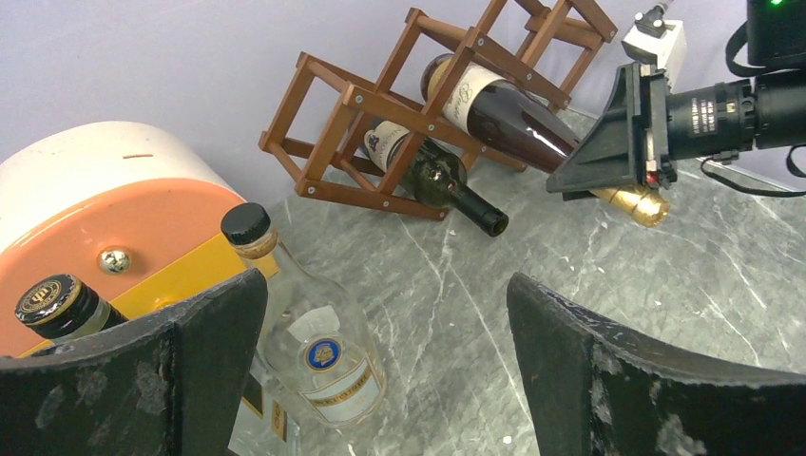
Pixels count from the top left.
Would you agree or disagree that, from the camera's view, the dark green bottle @ (434, 178) is not on the gripper's right?
(a) disagree (b) agree
a
Would the dark green bottle @ (434, 178) need a longer hook than the black cap @ (247, 220) to pull it in to the camera?
(a) no (b) yes
b
Would the black cap @ (247, 220) be on the left or right hand side of a person facing the camera head-on?
(a) left (b) right
b
With x growing to the right, is centre_x minus the black cap @ (247, 220)'s x less than zero?
(a) no (b) yes
a
If the gripper traveled in a straight line from the camera to each object, which trip would be shorter, the black cap @ (247, 220) or the dark green bottle @ (434, 178)?
(a) the black cap (b) the dark green bottle
a
If I rotate the picture 270 degrees clockwise, is the gripper above or below the dark green bottle @ (434, 178)?
(a) below (b) above
a
